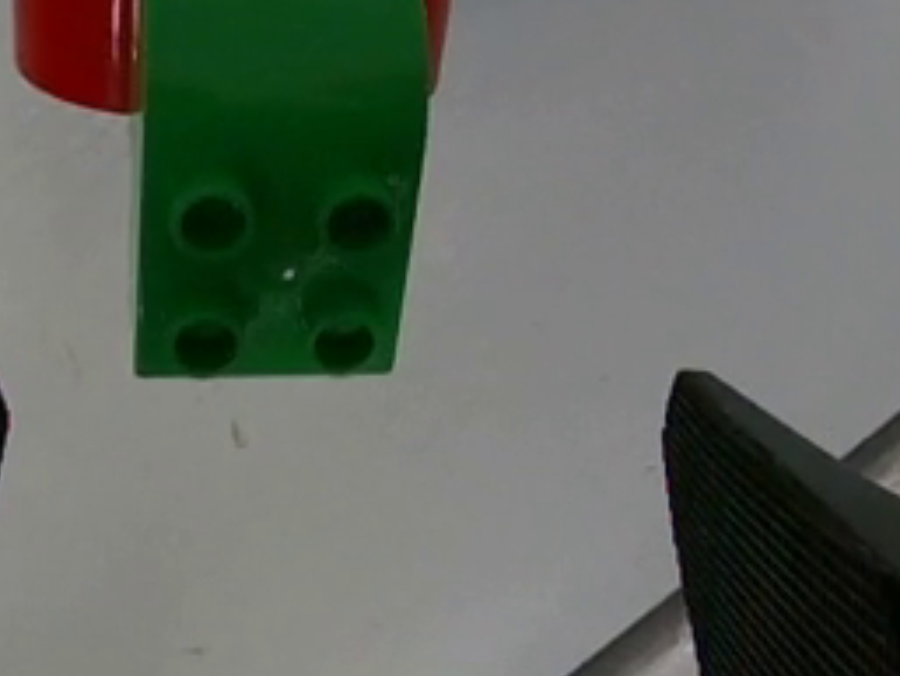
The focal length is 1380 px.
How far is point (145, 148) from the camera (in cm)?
14.3
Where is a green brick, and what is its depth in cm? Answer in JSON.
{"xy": [288, 57], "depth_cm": 14.8}
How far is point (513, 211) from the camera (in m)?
0.25
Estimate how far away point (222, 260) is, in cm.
15.0
